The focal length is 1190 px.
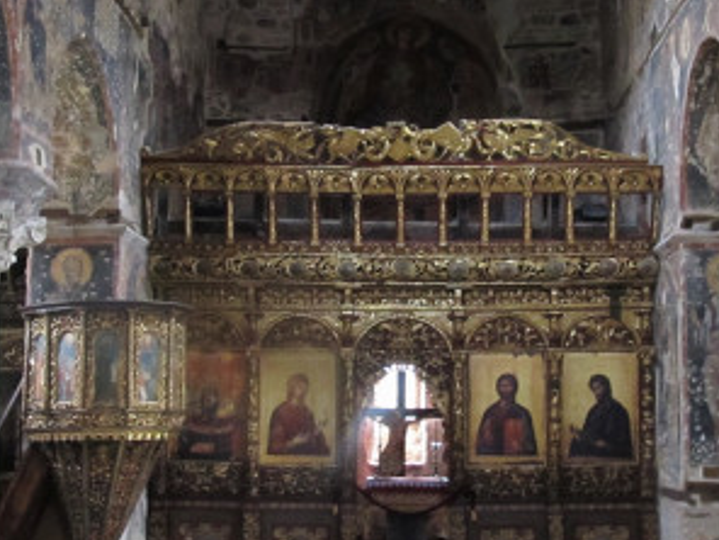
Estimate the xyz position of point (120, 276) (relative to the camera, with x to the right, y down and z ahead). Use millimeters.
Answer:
(-2320, 64, 11650)

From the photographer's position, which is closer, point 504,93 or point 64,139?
point 64,139

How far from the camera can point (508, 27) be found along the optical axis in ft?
55.6

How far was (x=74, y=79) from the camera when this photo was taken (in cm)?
1111

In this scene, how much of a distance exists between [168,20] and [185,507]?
18.4ft

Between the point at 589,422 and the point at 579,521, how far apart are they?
1070 millimetres

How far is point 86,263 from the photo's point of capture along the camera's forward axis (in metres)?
11.6

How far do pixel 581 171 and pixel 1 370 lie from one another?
6823 mm

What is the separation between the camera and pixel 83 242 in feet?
38.3

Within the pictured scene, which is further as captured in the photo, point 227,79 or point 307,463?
point 227,79

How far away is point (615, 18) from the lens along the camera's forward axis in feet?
50.8

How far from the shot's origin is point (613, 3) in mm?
15669

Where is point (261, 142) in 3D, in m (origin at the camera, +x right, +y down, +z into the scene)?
(-1.05, -1.36, 12.93)

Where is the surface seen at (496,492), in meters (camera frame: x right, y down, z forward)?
(1.48, 2.40, 12.73)

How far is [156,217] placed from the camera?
1325 cm

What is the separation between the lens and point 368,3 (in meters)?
17.3

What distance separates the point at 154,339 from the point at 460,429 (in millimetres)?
3991

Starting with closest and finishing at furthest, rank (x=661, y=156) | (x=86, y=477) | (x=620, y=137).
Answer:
1. (x=86, y=477)
2. (x=661, y=156)
3. (x=620, y=137)

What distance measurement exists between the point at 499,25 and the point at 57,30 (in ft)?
28.5

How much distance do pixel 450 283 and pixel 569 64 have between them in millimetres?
5169

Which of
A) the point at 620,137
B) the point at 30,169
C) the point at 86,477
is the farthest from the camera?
the point at 620,137

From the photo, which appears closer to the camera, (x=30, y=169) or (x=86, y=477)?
(x=30, y=169)

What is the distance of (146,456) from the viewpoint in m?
10.4
